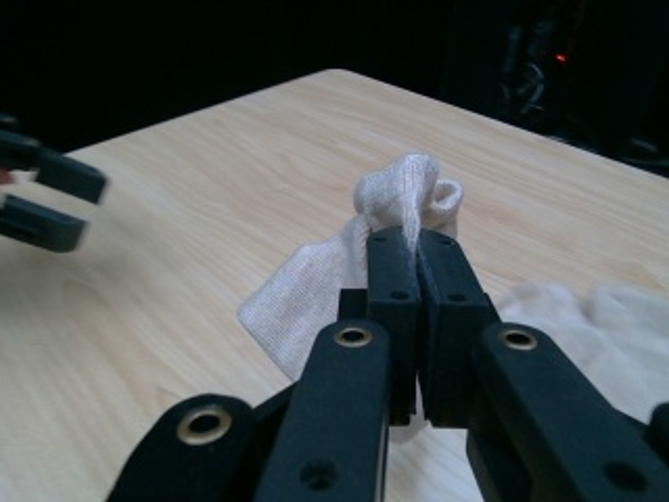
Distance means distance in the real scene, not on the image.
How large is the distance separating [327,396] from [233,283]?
0.277 m

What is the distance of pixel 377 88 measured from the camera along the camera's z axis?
2.015ft

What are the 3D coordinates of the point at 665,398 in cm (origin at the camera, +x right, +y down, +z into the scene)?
(18.7, 8.3, 24.1)

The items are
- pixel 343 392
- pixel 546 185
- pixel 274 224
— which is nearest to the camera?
pixel 343 392

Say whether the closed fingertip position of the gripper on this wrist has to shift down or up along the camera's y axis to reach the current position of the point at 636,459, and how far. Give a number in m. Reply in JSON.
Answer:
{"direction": "down", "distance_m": 0.016}

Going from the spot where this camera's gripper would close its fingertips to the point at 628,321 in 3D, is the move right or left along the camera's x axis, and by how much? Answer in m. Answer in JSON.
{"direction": "right", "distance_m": 0.160}

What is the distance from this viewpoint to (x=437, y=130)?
0.513 meters

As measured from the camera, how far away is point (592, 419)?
0.052 metres

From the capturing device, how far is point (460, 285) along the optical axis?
8.1 cm

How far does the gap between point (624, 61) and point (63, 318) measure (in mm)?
1744

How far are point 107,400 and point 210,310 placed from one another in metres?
0.078

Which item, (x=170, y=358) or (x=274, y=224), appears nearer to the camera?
(x=170, y=358)

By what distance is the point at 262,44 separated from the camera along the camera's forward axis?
4.304 feet

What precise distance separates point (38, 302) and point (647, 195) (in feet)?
1.655

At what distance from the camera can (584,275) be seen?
0.321 metres

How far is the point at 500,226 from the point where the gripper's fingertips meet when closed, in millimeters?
285

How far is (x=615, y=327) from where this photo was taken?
261 mm

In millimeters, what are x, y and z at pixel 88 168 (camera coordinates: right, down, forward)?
(-161, -54, 311)

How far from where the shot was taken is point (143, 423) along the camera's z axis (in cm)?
24.6

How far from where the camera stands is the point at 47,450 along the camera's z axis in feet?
0.778

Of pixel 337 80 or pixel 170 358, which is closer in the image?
pixel 170 358

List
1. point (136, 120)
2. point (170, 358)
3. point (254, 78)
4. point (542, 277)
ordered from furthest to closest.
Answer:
point (254, 78) → point (136, 120) → point (542, 277) → point (170, 358)

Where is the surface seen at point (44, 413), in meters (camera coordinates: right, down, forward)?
(-0.153, 0.086, 0.253)

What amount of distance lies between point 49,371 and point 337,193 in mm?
249

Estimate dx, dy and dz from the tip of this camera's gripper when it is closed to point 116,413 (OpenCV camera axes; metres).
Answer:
(-0.134, 0.080, 0.141)

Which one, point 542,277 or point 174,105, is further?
point 174,105

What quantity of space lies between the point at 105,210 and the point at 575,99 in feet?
6.144
